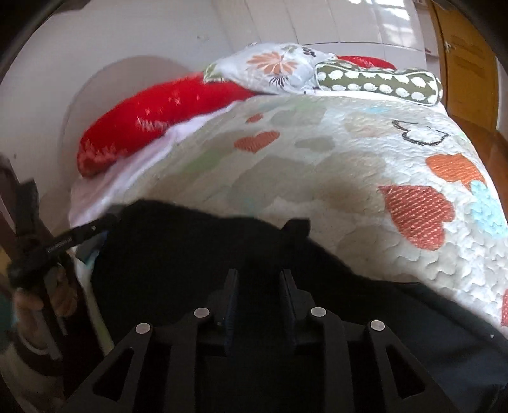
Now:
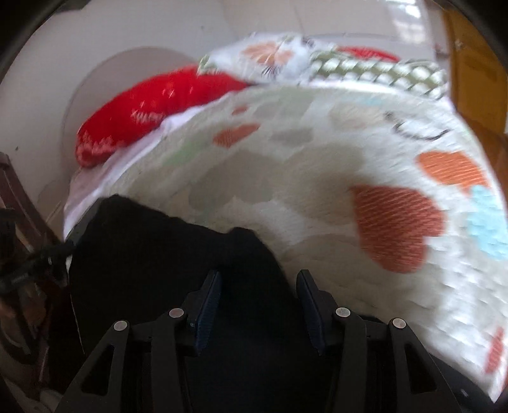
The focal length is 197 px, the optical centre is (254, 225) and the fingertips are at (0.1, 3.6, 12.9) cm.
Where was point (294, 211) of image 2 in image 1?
[337, 208]
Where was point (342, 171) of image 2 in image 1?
[369, 174]
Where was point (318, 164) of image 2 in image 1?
[348, 168]
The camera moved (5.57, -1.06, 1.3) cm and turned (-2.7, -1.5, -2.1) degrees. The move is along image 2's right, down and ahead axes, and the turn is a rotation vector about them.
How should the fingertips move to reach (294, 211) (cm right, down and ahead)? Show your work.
Match in image 1: (337, 208)
Lens distortion: too large to triangulate
Depth ≈ 17.2 cm
Right of the camera = (x - centre x) × depth / focal length = (294 - 254) × 17.2 / 197 = 3.5 cm
Down from the camera = (y - centre y) × depth / focal length = (211 - 225) × 17.2 / 197 = -1.2 cm
Offset = (right, down, depth) - fingertips = (3.5, -1.2, 17.2) - (0.1, 3.6, 12.9) = (3.4, -4.8, 4.3) cm
Between the fingers? no
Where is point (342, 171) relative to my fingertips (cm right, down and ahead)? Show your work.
Match in image 1: (369, 174)
Lens distortion: too large to triangulate
Depth ≈ 18.2 cm
Right of the camera ≈ 8.9 cm
Down from the camera ≈ -5.5 cm
Offset = (right, down, depth) - fingertips = (8.9, -5.5, 18.2) - (0.1, 3.6, 12.9) = (8.8, -9.1, 5.3) cm
Between the fingers? no
